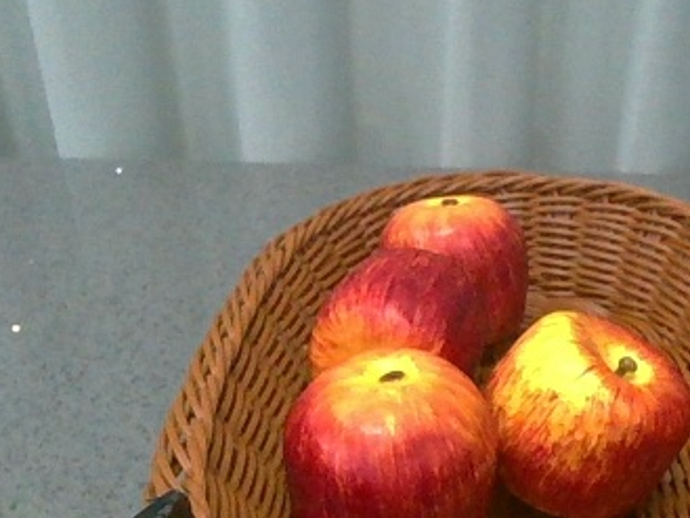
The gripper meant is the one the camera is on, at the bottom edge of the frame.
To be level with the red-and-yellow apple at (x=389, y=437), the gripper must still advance 112 millimetres.
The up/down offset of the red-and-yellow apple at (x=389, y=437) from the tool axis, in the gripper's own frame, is 76 millimetres down.
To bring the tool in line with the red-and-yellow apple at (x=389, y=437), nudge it left.
